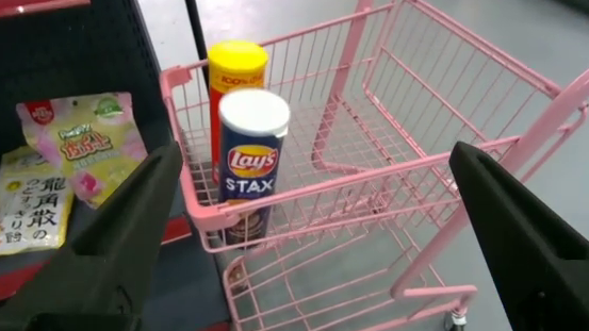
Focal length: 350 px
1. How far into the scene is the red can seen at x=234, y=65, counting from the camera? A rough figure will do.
379 millimeters
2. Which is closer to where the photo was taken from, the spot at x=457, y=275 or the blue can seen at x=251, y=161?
the blue can seen at x=251, y=161
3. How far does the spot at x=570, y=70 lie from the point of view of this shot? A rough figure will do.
2068 millimeters
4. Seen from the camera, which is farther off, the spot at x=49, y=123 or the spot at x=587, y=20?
the spot at x=587, y=20
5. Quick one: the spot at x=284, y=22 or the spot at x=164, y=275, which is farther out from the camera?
the spot at x=284, y=22
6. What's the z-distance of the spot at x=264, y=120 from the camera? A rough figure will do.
308 millimeters
